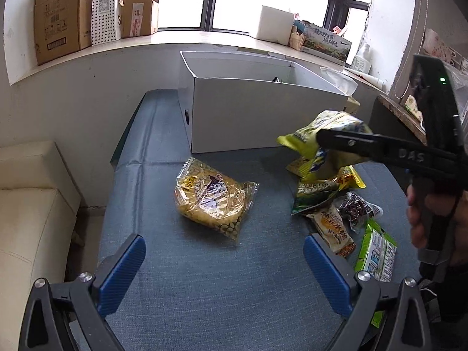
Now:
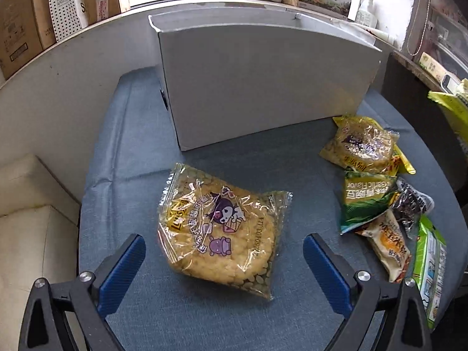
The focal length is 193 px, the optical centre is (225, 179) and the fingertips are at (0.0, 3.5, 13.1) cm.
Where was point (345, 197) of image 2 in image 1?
[297, 192]
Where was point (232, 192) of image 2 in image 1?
[222, 177]
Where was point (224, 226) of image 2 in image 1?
[214, 193]
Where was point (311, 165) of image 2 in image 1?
[279, 174]
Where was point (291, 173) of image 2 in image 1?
[263, 176]
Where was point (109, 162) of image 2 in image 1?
[140, 152]
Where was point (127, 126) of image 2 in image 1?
[154, 131]
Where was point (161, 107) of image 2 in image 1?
[180, 123]
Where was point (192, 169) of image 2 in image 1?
[199, 162]
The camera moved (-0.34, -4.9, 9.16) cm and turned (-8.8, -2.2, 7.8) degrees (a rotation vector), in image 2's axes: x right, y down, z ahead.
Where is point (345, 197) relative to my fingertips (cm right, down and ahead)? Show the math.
Match in image 1: (297, 192)
Lens distortion: large, but it mostly cancels out here
With the camera's turn undone = (297, 192) rotated by (8.8, 2.2, -7.8) degrees = (305, 152)
Parallax in y = 152 − 197 = -45 px
Pixels from centre = 152 − 179 = -27 px
Depth = (focal length × move down − pixels from centre × move ahead) / parallax = (193 × (-4.9) − (-27) × 9.16) / (-45) = (-945.7 − (-247.32)) / (-45) = -698.38 / (-45) = 15.5 cm
Right of the camera ≈ 11.2 cm
Down from the camera ≈ 1.6 cm
From the fingertips = (right, down, depth) − fingertips = (11.2, 1.6, 15.5) − (0.0, 3.5, 13.1) = (11.2, -1.9, 2.4) cm
If I closed now, would that point be between the fingertips? no
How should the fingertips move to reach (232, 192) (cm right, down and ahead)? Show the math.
Match in image 1: (222, 177)
Lens distortion: small
With the camera's turn undone = (222, 177) rotated by (8.8, 2.2, -7.8) degrees = (227, 147)
Parallax in y = 147 − 192 = -45 px
Pixels from centre = 147 − 179 = -32 px
Depth = (focal length × move down − pixels from centre × move ahead) / parallax = (193 × (-4.9) − (-32) × 9.16) / (-45) = (-945.7 − (-293.12)) / (-45) = -652.58 / (-45) = 14.5 cm
Right of the camera = (x − centre x) × depth / focal length = (232 − 225) × 14.5 / 193 = 0.5 cm
Down from the camera = (y − centre y) × depth / focal length = (192 − 179) × 14.5 / 193 = 1.0 cm
From the fingertips = (right, down, depth) − fingertips = (0.5, 1.0, 14.5) − (0.0, 3.5, 13.1) = (0.5, -2.5, 1.4) cm
If I closed now, would that point be between the fingertips? no
